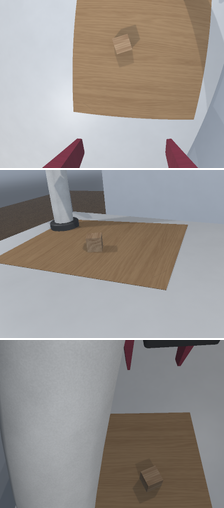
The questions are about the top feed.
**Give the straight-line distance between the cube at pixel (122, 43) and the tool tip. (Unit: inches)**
Roughly 9.5 inches.

